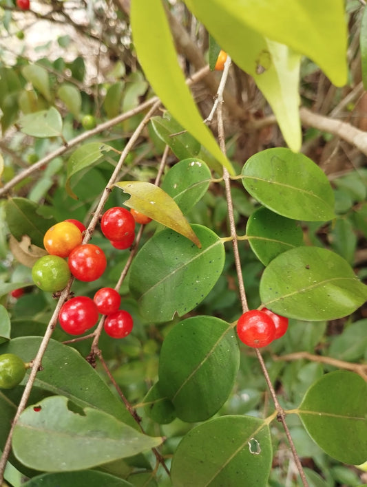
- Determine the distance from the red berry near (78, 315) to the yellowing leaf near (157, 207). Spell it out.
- three centimetres
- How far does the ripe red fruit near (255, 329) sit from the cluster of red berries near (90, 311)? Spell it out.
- four centimetres
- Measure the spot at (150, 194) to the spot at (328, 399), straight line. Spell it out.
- seven centimetres
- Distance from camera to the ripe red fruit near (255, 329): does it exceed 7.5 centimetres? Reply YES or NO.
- YES
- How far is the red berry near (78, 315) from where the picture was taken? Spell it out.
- twelve centimetres
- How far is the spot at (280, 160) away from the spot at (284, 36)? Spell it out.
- six centimetres
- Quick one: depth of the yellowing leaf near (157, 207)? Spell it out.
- twelve centimetres
